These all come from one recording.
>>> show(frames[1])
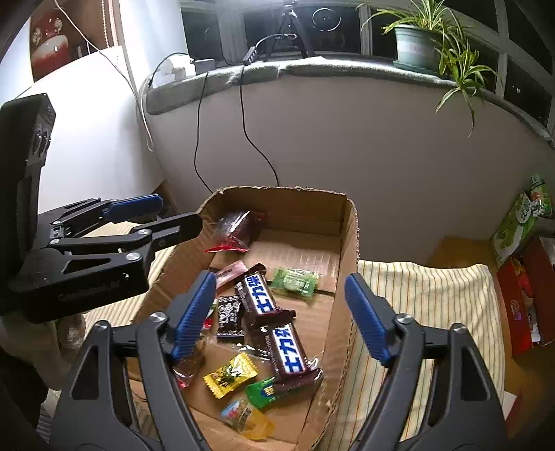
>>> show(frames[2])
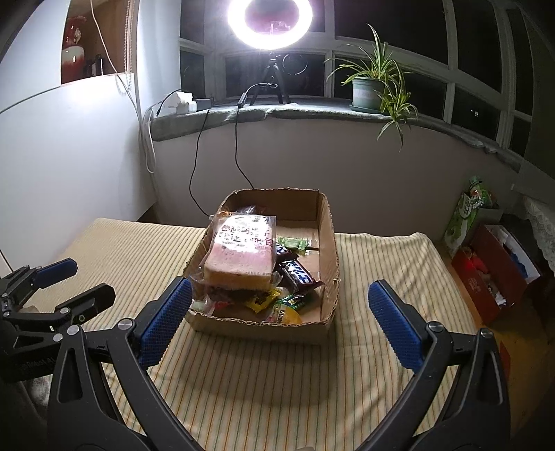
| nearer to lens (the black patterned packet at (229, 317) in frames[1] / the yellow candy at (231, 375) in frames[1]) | yellow candy |
